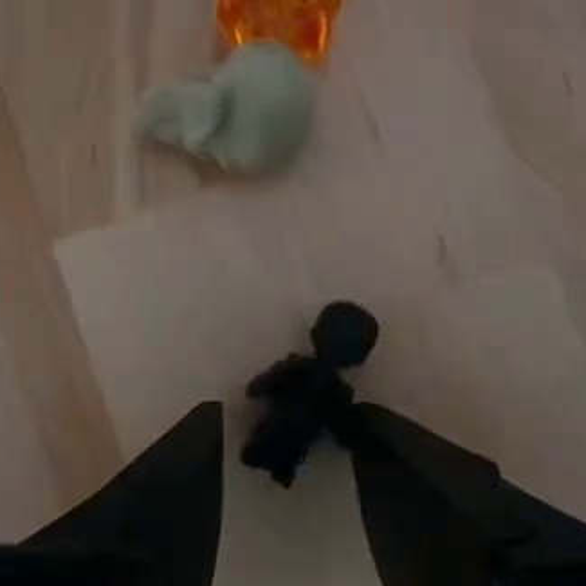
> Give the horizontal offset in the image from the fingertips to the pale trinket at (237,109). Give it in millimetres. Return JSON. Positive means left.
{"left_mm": 12}
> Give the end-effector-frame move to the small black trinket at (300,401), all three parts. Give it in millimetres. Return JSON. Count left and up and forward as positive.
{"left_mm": 1, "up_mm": 6, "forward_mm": 1}
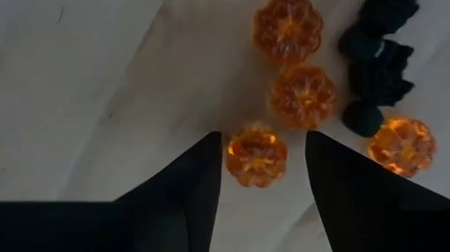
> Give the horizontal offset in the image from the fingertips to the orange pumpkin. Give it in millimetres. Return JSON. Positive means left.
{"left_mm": 4}
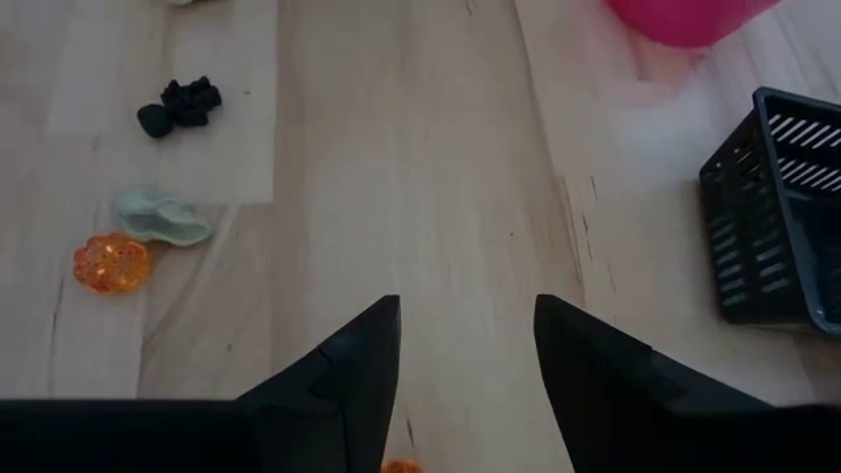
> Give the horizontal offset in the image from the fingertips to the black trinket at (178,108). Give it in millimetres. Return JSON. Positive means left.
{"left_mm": 119}
